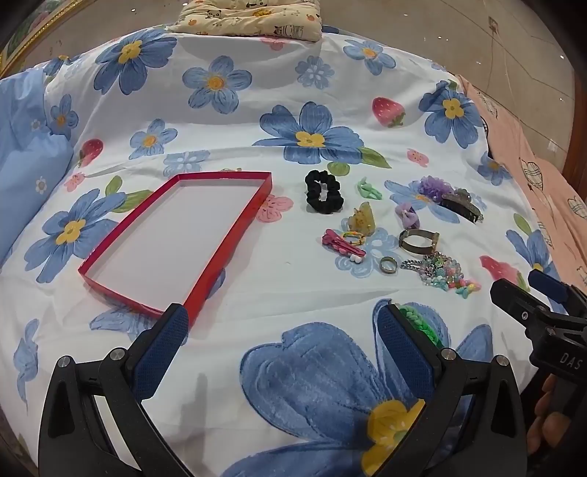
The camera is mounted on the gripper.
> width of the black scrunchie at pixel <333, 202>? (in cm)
about 5.2 cm
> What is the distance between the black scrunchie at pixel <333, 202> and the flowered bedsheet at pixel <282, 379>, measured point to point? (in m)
about 0.260 m
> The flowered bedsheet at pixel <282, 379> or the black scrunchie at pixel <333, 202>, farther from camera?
the black scrunchie
